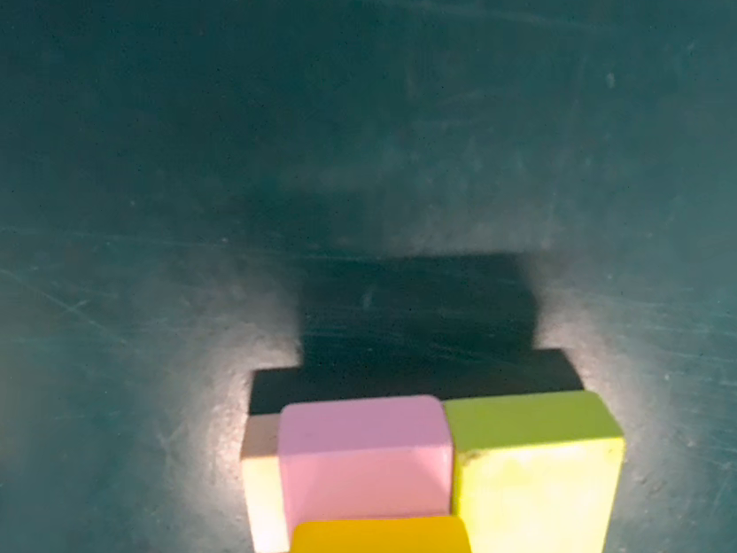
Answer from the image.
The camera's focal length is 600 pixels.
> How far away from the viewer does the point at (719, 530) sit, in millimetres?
149 mm
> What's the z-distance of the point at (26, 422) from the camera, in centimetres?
12.4 cm
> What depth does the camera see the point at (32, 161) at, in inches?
4.2 in
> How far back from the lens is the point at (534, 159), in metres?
0.112 m
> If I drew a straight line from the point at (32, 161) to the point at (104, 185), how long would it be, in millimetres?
12 mm
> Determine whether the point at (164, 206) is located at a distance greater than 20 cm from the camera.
no
